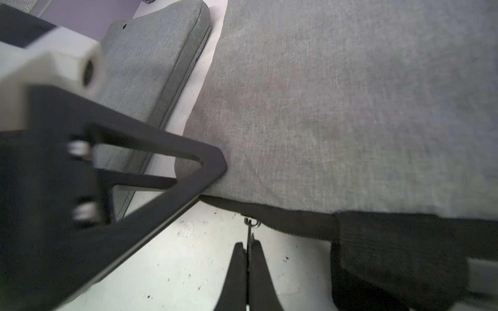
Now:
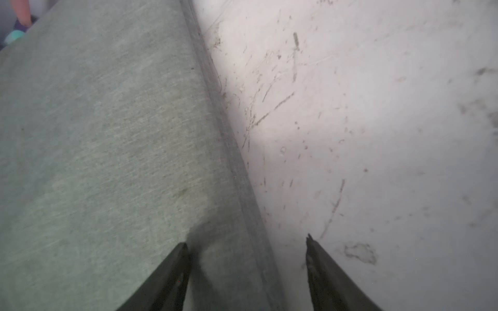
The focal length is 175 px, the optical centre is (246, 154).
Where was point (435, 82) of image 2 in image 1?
out of view
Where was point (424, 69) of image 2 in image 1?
out of view
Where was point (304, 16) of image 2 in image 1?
out of view
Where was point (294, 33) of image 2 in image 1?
out of view
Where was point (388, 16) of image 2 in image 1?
out of view
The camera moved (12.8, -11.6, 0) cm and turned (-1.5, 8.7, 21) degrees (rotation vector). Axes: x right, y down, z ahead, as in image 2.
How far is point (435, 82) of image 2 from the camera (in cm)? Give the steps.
Same point in image 1: out of view, so can't triangulate
Depth by eye ≈ 9.7 cm
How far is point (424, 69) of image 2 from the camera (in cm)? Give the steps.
Same point in image 1: out of view, so can't triangulate
Depth by eye ≈ 10.0 cm
